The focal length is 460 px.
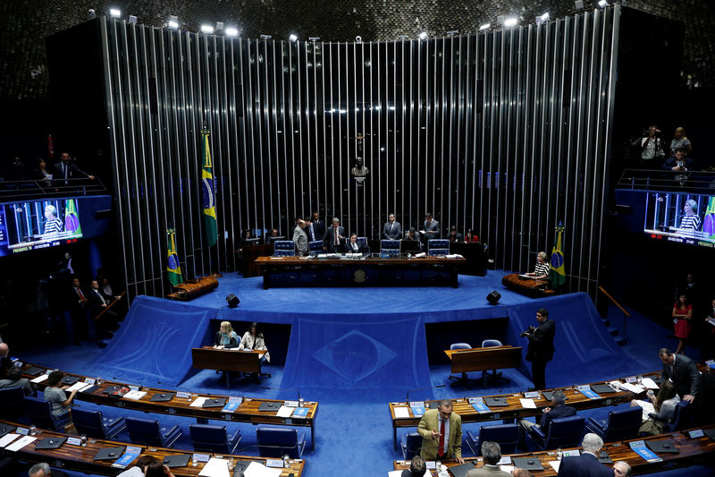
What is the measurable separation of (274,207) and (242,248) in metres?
2.26

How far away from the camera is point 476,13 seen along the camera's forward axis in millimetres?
14930

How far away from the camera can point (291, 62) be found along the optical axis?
1435 centimetres

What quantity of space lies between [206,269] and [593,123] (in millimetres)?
11049

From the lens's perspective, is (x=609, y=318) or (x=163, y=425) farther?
(x=609, y=318)

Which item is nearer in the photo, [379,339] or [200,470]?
[200,470]

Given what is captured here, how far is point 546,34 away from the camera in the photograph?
12195mm

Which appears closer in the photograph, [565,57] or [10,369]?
[10,369]

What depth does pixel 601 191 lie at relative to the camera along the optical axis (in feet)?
36.3

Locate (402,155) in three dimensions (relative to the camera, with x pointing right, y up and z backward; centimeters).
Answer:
(143, 264, -1472)

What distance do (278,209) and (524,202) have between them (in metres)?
7.34

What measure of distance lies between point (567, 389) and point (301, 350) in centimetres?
472

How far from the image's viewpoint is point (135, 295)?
11.7 meters

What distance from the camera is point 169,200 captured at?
1254 cm

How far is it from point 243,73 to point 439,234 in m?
7.69

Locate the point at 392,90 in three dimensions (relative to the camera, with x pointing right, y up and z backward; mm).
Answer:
(1113, 4648, -14625)

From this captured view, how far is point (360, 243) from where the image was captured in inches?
488

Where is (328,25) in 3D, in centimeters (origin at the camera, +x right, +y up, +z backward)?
(-97, 710, -1548)

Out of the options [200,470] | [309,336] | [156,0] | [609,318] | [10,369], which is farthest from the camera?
[156,0]

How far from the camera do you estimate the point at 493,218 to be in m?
13.7

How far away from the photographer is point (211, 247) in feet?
44.8

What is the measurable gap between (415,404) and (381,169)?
9520mm

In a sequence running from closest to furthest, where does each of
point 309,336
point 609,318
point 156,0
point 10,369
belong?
point 10,369, point 309,336, point 609,318, point 156,0
